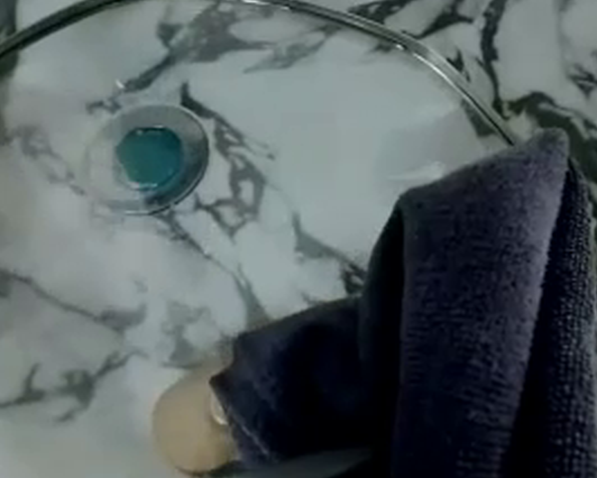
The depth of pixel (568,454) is 4.6 cm.
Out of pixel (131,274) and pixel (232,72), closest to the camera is pixel (131,274).
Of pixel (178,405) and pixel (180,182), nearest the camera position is pixel (178,405).
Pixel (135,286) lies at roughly 15.3 cm from the camera.
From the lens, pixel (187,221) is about 16.6 cm away.
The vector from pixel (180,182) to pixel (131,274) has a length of 4.7 cm.
